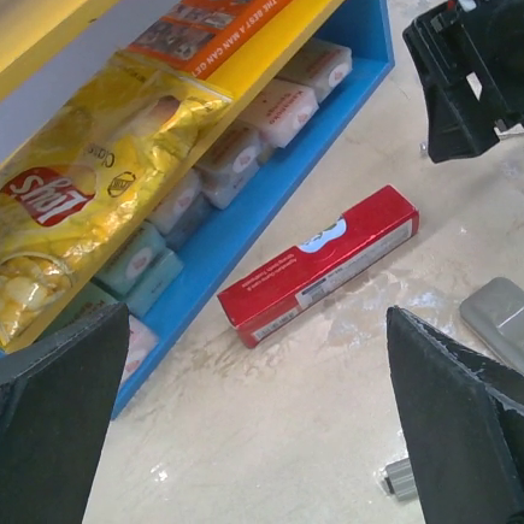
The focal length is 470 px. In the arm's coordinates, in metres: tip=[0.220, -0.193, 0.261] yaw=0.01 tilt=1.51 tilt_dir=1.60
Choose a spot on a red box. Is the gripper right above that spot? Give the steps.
Red box: pixel (323, 260)
Spot straight below the gripper: (378, 473)
Gap right in the image ≈ -0.018 m
Gap up in the image ≈ 0.155 m
Image right, in the arm's axes = (cos(yaw), sin(yaw)) = (cos(0.01), sin(0.01)) = (1.000, 0.010)
Image up, in the arm's axes = (-sin(yaw), cos(yaw)) = (-0.010, 1.000)
Move = gap right × image right + gap up × image up = -0.018 × (1.000, 0.010) + 0.155 × (-0.010, 1.000) = (-0.020, 0.155) m
Goal = tip + move = (0.220, -0.193) + (-0.020, 0.155) = (0.200, -0.038) m
Length of the move = √((-0.020)² + 0.155²) = 0.156 m
Lined up (within 0.02 m)? 0.156 ≥ 0.02, so no
